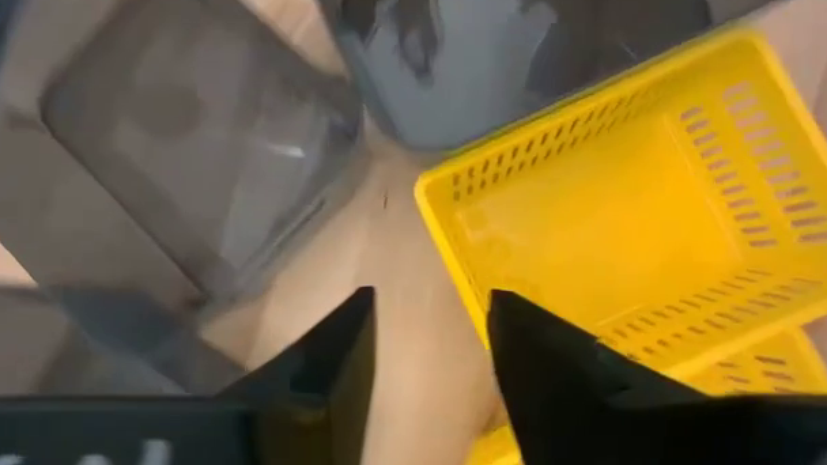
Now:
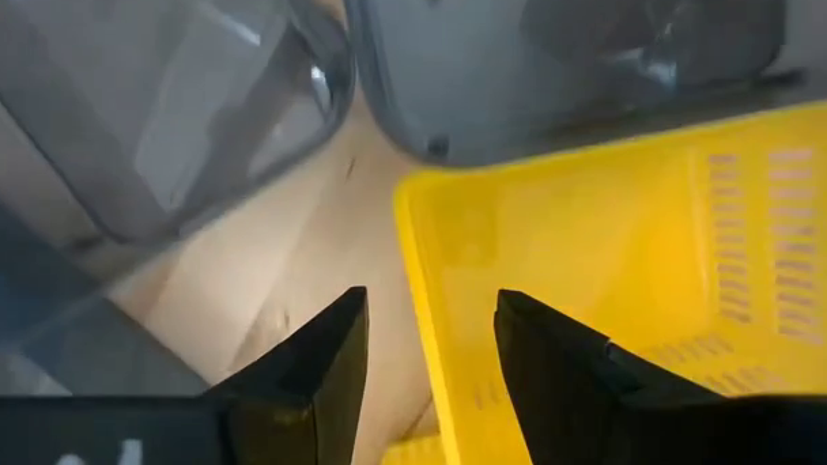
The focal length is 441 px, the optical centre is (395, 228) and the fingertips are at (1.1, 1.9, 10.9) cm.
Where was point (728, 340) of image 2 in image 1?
[762, 266]
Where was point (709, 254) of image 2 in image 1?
[717, 199]
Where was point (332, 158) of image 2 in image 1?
[369, 197]
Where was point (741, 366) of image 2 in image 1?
[781, 283]
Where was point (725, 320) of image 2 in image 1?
[754, 249]
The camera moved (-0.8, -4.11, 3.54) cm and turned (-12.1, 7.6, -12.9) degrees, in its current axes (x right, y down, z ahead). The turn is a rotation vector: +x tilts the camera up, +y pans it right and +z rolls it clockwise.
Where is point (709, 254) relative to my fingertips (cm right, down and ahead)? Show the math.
In image 1: (717, 199)
Lens distortion: small
Without the rotation = (717, 199) rotated by (12.1, -7.6, 12.9) degrees = (648, 173)
Disparity in y = 173 − 254 = -81 px
Pixels from centre = 173 − 228 = -55 px
Depth = (focal length × move down − pixels from centre × move ahead) / disparity = (441 × (-4.11) − (-55) × 3.54) / (-81) = (-1812.51 − (-194.7)) / (-81) = -1617.81 / (-81) = 20.0 cm
Right of the camera ≈ 14.4 cm
Down from the camera ≈ 1.2 cm
From the fingertips = (right, down, depth) − fingertips = (14.4, 1.2, 20.0) − (1.1, 1.9, 10.9) = (13.3, -0.7, 9.1) cm
Between the fingers? no
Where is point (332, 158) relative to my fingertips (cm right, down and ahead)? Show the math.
In image 1: (369, 197)
Lens distortion: small
Without the rotation = (369, 197) rotated by (12.1, -7.6, 12.9) degrees = (326, 88)
Disparity in y = 88 − 158 = -70 px
Pixels from centre = 88 − 228 = -140 px
Depth = (focal length × move down − pixels from centre × move ahead) / disparity = (441 × (-4.11) − (-140) × 3.54) / (-70) = (-1812.51 − (-495.6)) / (-70) = -1316.91 / (-70) = 18.8 cm
Right of the camera = (x − centre x) × depth / focal length = (332 − 395) × 18.8 / 441 = -2.7 cm
Down from the camera = (y − centre y) × depth / focal length = (158 − 228) × 18.8 / 441 = -3.0 cm
From the fingertips = (right, down, depth) − fingertips = (-2.7, -3.0, 18.8) − (1.1, 1.9, 10.9) = (-3.8, -4.9, 7.9) cm
Between the fingers? no
